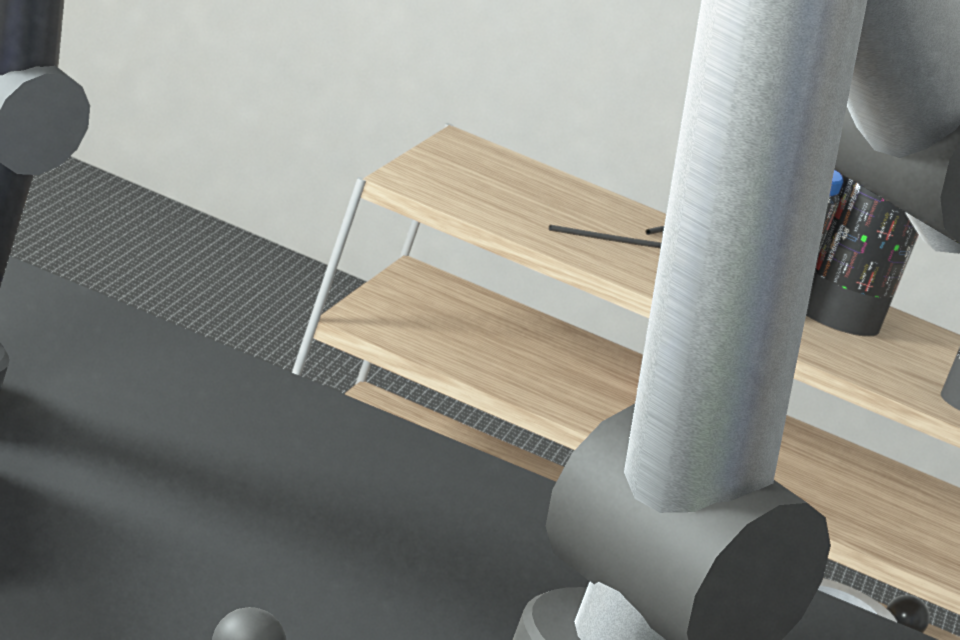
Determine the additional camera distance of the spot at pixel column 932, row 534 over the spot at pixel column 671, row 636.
1.12 m.
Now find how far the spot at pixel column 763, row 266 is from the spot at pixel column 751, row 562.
0.18 m.
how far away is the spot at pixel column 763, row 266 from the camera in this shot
1.57 m.
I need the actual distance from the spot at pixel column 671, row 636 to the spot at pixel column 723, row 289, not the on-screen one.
0.21 m.
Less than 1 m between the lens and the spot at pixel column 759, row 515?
No.
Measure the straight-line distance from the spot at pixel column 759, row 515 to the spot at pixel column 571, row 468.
0.12 m.
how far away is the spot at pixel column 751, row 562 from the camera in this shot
1.65 m.
